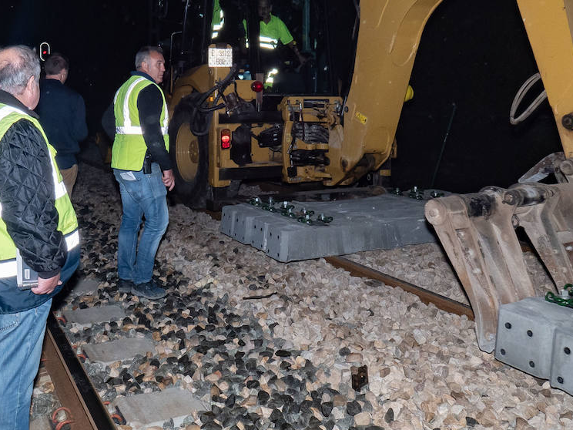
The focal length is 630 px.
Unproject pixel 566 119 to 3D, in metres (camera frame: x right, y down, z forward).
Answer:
(1.96, -0.67, 4.21)

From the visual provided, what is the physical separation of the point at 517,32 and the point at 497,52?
0.50 meters

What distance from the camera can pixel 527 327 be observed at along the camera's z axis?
3.49 m

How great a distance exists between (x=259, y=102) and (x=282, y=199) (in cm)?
130

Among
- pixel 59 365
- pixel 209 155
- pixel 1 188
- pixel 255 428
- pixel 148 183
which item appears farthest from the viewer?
pixel 209 155

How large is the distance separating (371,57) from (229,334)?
124 inches

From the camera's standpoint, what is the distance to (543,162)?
4.38m

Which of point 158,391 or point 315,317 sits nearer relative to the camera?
point 158,391

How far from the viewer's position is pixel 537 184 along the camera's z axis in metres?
4.06

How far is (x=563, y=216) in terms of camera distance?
13.4ft

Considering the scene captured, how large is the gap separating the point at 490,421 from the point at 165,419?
5.66 feet

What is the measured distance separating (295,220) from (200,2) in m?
4.02

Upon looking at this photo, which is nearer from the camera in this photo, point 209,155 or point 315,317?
point 315,317

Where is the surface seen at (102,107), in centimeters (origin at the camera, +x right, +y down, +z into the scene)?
(-715, -426, 2526)

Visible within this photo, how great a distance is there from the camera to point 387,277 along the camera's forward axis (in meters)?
5.60

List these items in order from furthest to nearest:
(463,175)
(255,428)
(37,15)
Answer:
(37,15), (463,175), (255,428)

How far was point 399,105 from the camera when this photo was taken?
21.5ft

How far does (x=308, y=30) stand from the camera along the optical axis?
8.37 metres

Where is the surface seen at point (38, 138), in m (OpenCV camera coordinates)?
(-1.00, -0.32, 2.67)

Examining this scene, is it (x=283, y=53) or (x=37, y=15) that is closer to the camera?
(x=283, y=53)

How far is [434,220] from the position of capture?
396 cm

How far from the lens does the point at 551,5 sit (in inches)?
161

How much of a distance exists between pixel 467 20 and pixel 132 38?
1609cm
